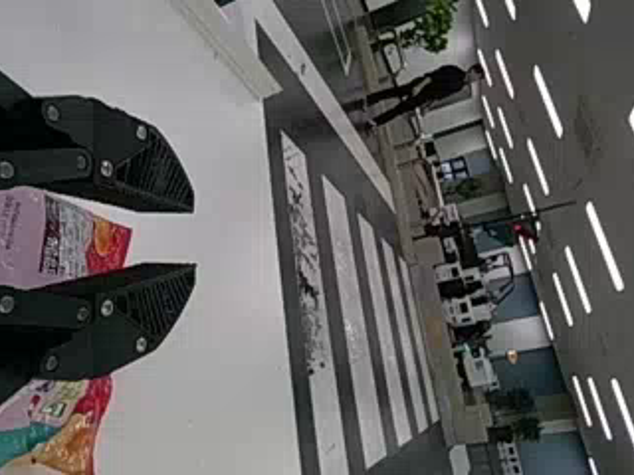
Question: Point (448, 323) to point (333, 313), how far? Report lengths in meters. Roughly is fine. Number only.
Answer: 6.6

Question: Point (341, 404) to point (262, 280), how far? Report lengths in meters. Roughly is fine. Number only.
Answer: 2.4

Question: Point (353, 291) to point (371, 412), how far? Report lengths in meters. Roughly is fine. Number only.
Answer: 1.0

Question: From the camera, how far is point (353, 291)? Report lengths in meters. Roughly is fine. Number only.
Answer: 3.6

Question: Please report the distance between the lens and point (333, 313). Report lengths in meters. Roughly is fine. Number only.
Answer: 3.0

